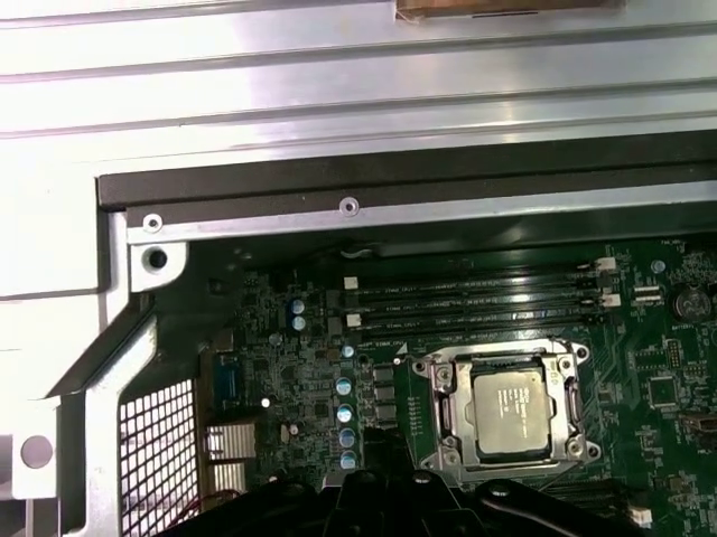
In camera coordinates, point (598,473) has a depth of 10 inches.
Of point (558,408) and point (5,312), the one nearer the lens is point (5,312).
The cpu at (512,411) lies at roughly 10 inches from the camera.
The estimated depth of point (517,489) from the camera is 4 inches.
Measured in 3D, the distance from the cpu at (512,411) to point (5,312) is 9 inches.
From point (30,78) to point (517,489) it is 14 inches.
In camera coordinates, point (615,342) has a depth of 10 inches.
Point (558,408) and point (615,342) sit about 2 inches from each other.
